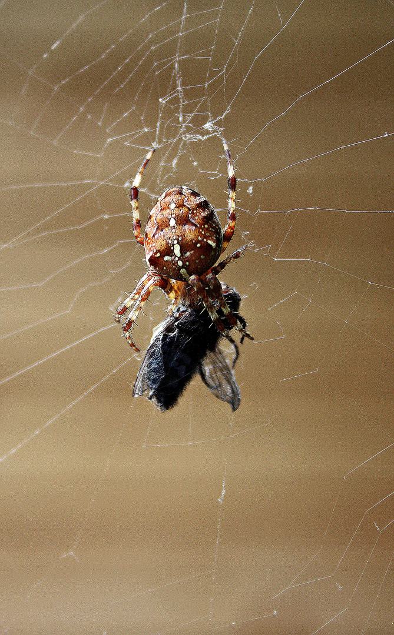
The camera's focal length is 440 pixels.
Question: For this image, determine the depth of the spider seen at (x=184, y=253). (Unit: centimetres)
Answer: 5 centimetres

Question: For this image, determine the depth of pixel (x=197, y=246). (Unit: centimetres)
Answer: 5 centimetres

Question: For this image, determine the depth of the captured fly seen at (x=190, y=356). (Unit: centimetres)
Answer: 5 centimetres

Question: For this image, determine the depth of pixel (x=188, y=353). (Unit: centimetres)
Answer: 5 centimetres

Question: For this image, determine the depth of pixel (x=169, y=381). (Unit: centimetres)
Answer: 5 centimetres

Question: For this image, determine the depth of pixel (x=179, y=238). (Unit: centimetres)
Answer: 5 centimetres

